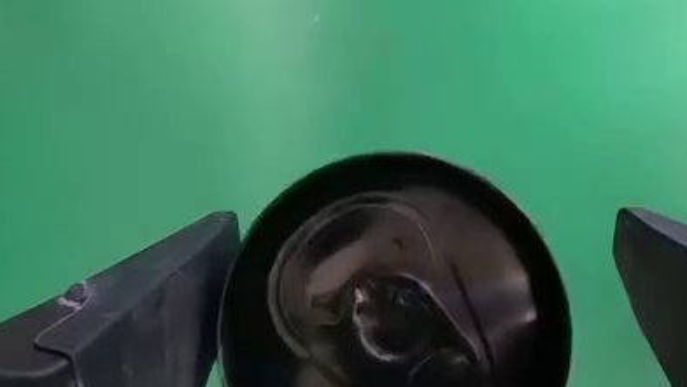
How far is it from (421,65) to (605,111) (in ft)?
0.29

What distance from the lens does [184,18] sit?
28.0 cm

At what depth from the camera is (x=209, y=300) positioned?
0.09 m

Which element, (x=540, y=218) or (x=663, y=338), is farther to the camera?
(x=540, y=218)

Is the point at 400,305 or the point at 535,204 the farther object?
the point at 535,204

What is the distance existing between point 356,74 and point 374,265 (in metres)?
0.19

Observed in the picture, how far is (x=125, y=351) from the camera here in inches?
2.82

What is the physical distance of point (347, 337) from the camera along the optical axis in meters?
0.09

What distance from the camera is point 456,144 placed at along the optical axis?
25.7 cm

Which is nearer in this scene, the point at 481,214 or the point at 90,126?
the point at 481,214

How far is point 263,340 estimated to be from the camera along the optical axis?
8.9 cm

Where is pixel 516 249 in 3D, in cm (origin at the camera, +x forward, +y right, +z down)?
(8.7, 2.7, 0.9)

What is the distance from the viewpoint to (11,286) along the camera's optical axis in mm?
258

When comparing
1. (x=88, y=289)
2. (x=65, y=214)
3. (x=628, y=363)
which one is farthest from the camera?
(x=65, y=214)

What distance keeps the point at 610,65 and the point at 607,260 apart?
93 millimetres

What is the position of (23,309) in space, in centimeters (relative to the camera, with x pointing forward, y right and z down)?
(25.6, -13.4, 4.8)

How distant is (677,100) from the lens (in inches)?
10.00

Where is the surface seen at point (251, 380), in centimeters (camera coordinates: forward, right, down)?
(8.9, -1.3, 2.8)

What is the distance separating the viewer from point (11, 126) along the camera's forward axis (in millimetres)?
274

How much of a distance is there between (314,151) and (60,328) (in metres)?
0.20

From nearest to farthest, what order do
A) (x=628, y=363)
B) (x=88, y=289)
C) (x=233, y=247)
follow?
(x=88, y=289)
(x=233, y=247)
(x=628, y=363)

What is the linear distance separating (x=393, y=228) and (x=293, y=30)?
20.7cm

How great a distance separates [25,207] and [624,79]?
0.28 m
